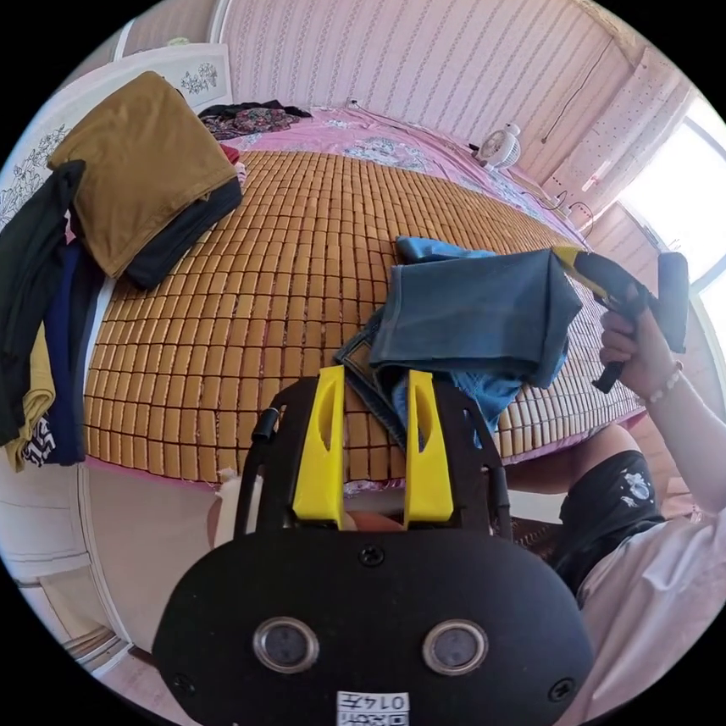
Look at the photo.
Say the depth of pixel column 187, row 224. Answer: around 28.7 cm
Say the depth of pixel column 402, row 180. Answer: around 62.7 cm
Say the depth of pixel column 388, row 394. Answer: around 29.0 cm
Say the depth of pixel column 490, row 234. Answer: around 59.3 cm
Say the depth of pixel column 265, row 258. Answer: around 37.0 cm
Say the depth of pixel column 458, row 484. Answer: around 6.5 cm
